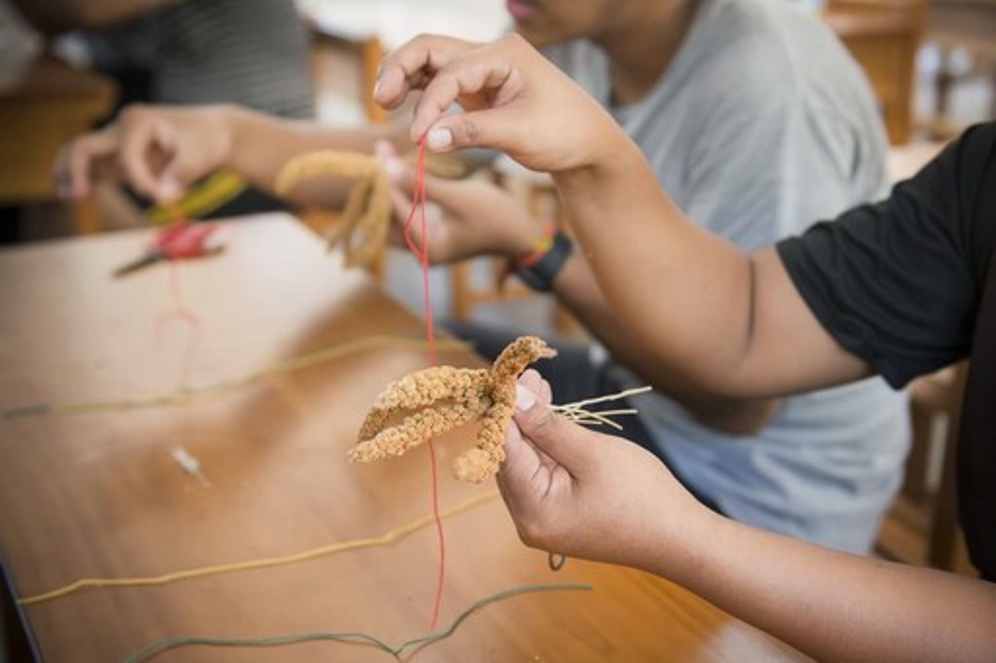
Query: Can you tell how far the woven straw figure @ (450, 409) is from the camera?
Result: I'd say 83.3 cm.
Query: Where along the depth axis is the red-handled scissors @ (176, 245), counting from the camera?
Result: Approximately 141.6 cm.
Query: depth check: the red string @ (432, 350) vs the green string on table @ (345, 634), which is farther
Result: I think the red string.
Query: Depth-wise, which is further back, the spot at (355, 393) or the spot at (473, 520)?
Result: The spot at (355, 393) is further away.
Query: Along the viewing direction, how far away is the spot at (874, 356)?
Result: Roughly 104.4 cm.
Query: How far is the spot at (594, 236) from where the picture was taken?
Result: Depth: 99.7 cm.
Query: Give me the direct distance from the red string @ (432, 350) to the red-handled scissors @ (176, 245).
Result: ~43.8 cm
